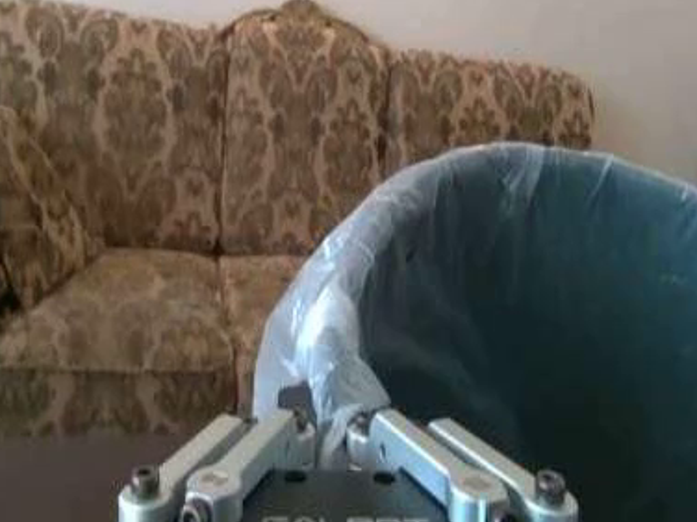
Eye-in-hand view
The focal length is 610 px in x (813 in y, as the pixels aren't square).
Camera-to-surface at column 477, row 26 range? 2.33m or so.
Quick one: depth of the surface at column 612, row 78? Roughly 2.54m.
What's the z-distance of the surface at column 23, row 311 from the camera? Somewhere near 1.27m.
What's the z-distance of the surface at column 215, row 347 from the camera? 1.32m.
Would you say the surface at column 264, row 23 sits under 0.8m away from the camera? No
